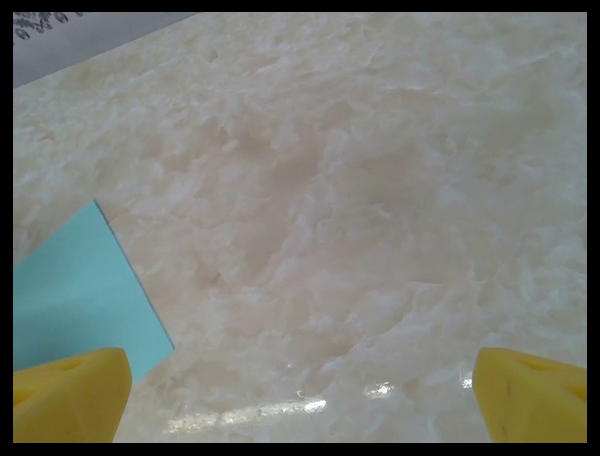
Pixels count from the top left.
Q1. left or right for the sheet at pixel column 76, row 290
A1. Left

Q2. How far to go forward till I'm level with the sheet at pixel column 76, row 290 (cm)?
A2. 19.4 centimetres

